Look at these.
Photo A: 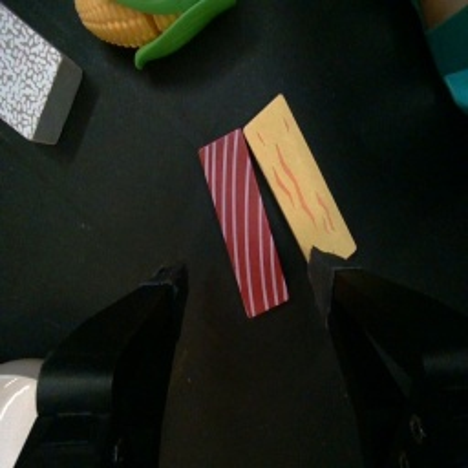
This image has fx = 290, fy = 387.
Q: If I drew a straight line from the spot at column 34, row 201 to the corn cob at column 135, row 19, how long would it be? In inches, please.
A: Somewhere around 4.1 inches.
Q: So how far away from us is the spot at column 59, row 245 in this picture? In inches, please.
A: 6.9 inches.
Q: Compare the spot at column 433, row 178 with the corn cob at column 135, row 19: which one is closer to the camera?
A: The corn cob at column 135, row 19 is closer.
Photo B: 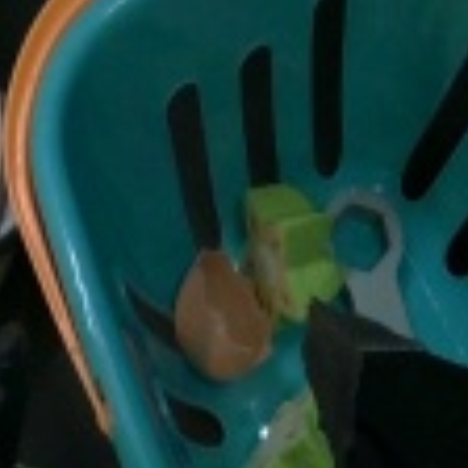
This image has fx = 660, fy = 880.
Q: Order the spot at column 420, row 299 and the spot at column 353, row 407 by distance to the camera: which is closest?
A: The spot at column 353, row 407 is in front.
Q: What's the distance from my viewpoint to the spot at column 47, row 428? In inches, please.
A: Close to 11.7 inches.
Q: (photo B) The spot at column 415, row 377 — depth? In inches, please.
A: Roughly 4.3 inches.
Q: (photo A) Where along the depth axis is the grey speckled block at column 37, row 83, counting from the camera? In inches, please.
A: 5.6 inches.
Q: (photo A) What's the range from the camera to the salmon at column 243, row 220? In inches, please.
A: Maybe 6.3 inches.
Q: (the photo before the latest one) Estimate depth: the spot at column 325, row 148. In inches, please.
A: The spot at column 325, row 148 sits about 6.3 inches away.
